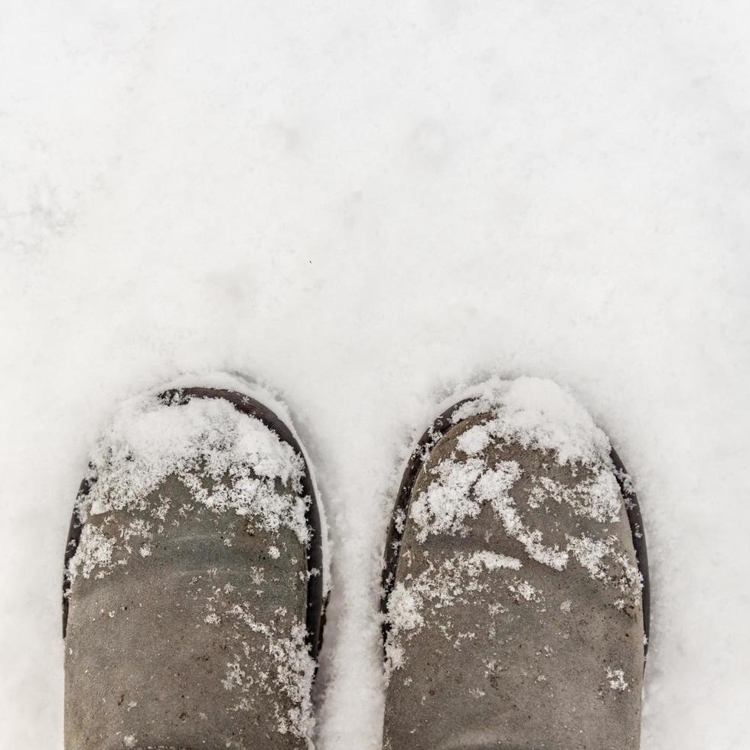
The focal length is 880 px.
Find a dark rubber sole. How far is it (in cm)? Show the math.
Location: (407, 493)
Endpoints: (394, 502), (646, 542)
Size in pixels = √((646 − 394)² + (542 − 502)²) = 255 px
Real size ≈ 10.6 cm
Depth = focal length × real size / size in pixels = 880 × 10.6 / 255 = 36.6 cm
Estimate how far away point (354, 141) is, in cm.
37.8
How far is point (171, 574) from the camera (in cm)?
34.4
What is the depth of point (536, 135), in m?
0.376
